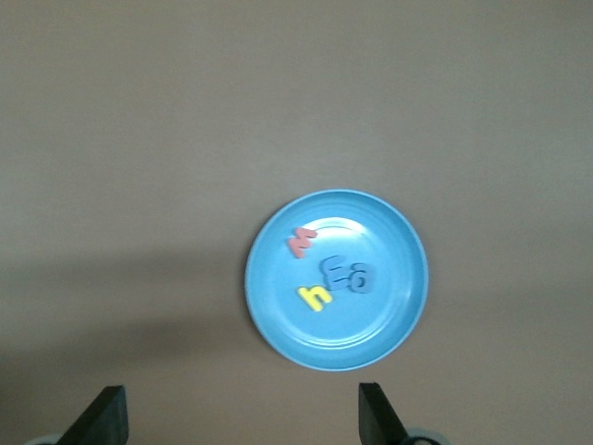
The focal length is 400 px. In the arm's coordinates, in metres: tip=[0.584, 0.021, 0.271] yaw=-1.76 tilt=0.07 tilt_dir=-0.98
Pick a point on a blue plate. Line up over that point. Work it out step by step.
Blue plate: at (336, 274)
Where the gripper would land: (244, 288)
Gap right in the picture ~ 0.102 m
Gap up in the picture ~ 0.009 m
Picture right, in the arm's axes = (cos(yaw), sin(yaw)) = (cos(-1.76), sin(-1.76)) = (-0.188, -0.982)
Picture up, in the arm's axes = (-sin(yaw), cos(yaw)) = (0.982, -0.188)
Move = gap right * picture right + gap up * picture up = 0.102 * (-0.188, -0.982) + 0.009 * (0.982, -0.188) = (-0.010, -0.102) m
Goal = tip + move = (0.584, 0.021) + (-0.010, -0.102) = (0.574, -0.081) m
Length of the move = sqrt((-0.010)**2 + (-0.102)**2) = 0.102 m
Lined up before moving (within 0.02 m)? 0.102 >= 0.02, so no
